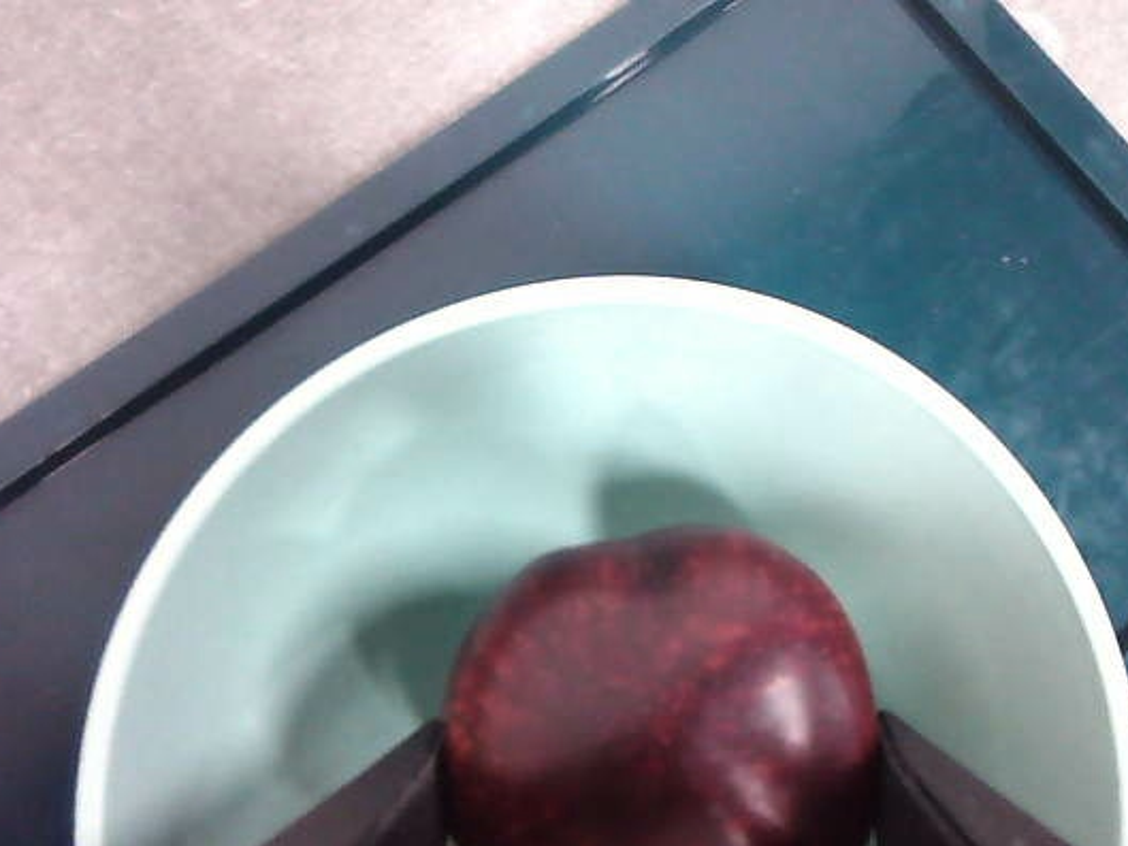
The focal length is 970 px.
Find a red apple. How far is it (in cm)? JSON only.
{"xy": [659, 755], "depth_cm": 9.7}
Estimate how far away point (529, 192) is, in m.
0.186
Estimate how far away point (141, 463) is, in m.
0.169
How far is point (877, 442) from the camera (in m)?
0.134
